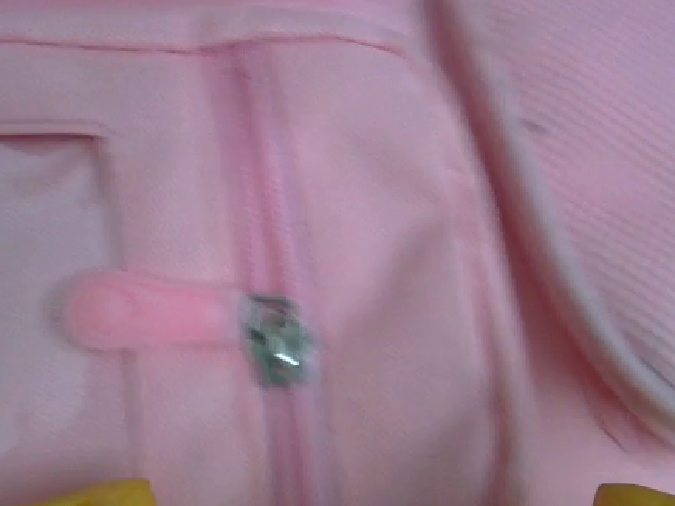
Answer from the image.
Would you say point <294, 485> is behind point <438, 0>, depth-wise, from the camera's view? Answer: no
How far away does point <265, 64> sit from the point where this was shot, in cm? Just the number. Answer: 11.6
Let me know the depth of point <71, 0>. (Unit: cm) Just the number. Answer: 11.7
